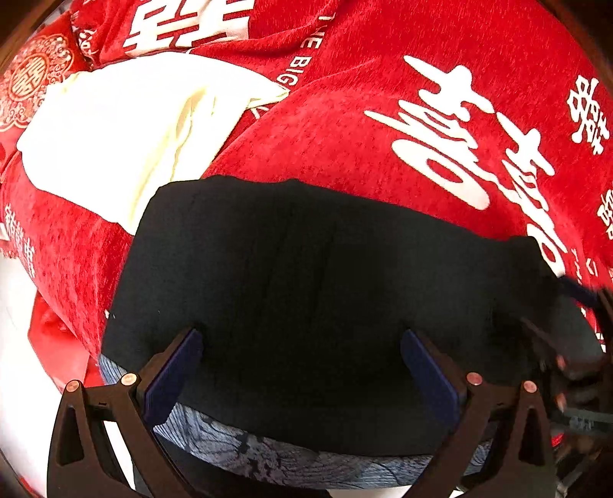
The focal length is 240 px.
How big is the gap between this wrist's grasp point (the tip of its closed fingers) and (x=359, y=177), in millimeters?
124

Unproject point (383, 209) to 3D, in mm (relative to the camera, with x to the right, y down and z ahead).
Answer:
(49, -30, 134)

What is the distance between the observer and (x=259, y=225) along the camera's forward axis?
0.125m

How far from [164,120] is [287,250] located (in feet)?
0.647

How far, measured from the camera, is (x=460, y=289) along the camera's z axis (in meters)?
0.122

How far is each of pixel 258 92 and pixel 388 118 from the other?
0.170 m

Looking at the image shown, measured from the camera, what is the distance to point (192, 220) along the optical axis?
0.127m

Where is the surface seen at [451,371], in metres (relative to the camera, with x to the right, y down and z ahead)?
(0.056, 0.041, 0.067)

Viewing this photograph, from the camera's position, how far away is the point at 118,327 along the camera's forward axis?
108 mm

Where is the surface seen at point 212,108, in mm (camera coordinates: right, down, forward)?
(-100, -171, 214)

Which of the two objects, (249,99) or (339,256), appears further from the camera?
(249,99)

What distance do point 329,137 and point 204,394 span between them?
229 mm

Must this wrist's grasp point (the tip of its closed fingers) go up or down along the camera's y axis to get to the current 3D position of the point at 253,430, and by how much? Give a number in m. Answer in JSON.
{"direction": "down", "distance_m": 0.056}

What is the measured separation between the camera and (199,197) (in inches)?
5.17

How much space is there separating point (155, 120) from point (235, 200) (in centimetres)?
16.4

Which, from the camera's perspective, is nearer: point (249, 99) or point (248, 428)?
point (248, 428)

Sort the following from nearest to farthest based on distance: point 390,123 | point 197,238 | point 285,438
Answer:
point 285,438 < point 197,238 < point 390,123

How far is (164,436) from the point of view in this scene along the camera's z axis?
9.4cm

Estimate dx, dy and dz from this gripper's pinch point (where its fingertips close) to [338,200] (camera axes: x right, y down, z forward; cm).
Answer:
(2.2, -6.9, 0.2)

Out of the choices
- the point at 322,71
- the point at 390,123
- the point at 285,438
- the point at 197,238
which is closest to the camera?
the point at 285,438

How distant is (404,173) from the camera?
18.6cm

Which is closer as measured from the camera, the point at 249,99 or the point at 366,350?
the point at 366,350

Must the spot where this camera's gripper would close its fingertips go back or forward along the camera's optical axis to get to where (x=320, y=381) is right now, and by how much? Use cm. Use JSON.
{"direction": "back", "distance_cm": 2.6}

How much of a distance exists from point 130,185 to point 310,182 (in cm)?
16.0

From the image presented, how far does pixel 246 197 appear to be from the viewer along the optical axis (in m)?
0.131

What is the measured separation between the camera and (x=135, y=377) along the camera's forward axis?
6.2 centimetres

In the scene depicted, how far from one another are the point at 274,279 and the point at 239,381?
56 mm
